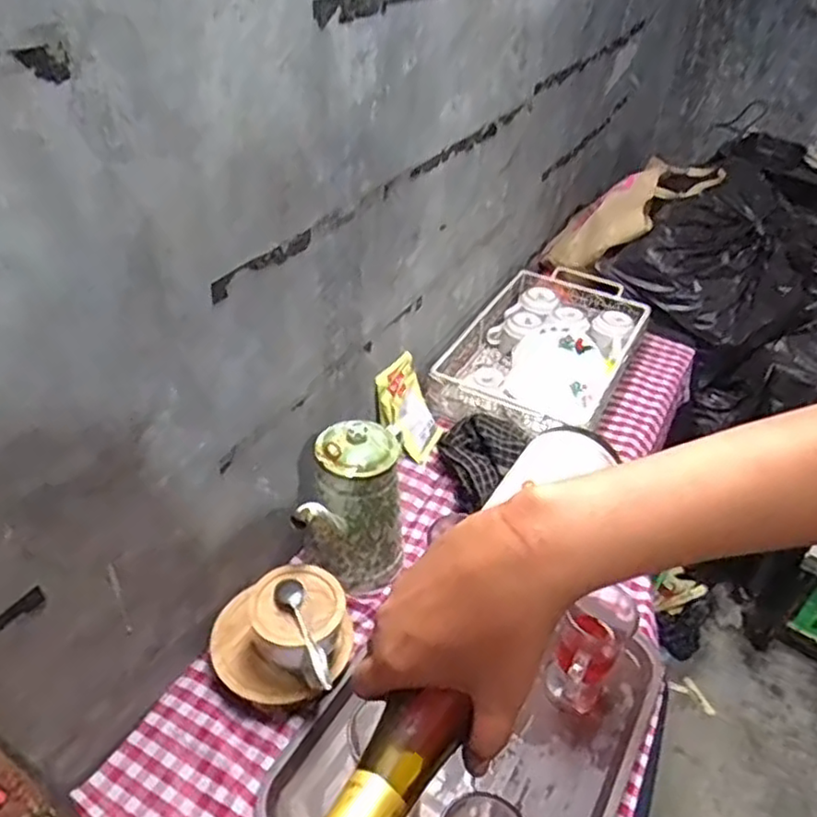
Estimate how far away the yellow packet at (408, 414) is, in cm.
102.7
